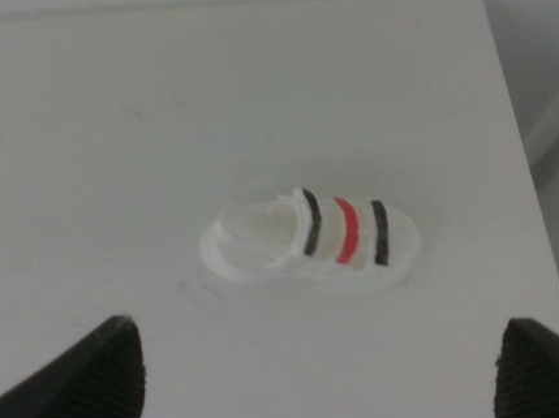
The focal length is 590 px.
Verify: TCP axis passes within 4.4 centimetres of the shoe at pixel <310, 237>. No
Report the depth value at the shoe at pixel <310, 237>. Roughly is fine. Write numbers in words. Thirty-four centimetres
